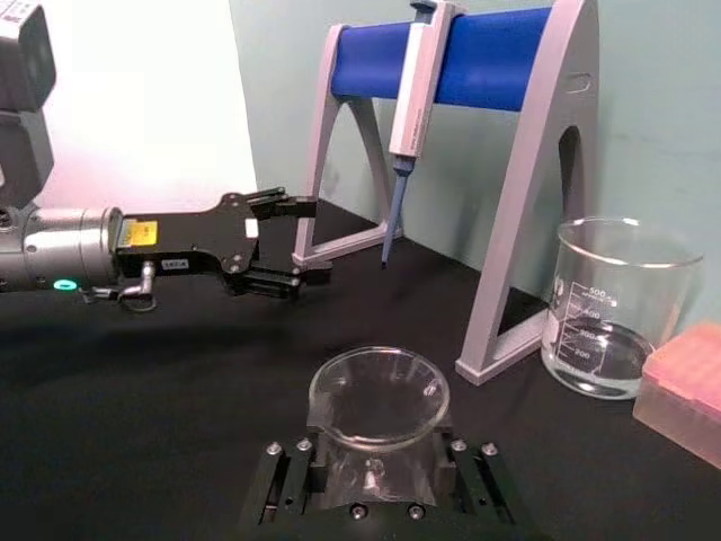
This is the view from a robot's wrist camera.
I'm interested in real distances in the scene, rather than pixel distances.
Q1. How far apart, point to point, are the spot at (552, 372) and the spot at (588, 228)?
A1. Straight line: 121 millimeters.

Q2. How much further from the lens than the spot at (513, 219) is the spot at (132, 130)?
A2. The gap is 575 millimeters.

Q3. What distance separates the spot at (595, 521) from the camera?
A3. It's about 251 millimeters away.

Q4. how far between the spot at (595, 521) and the spot at (513, 219)
A4. ~192 millimeters

Q5. Next, the distance between the spot at (425, 445) and the spot at (132, 130).
A5. Around 951 millimeters.

Q6. Is the spot at (425, 445) farther from the camera than the spot at (552, 372), or is it the other way around?
A6. The spot at (552, 372) is deeper.

Q7. Depth estimate for the spot at (35, 371), please.
A7. Somewhere near 392 millimeters.

Q8. How far does the camera sit from the spot at (588, 228)?
A8. 361 millimeters from the camera.

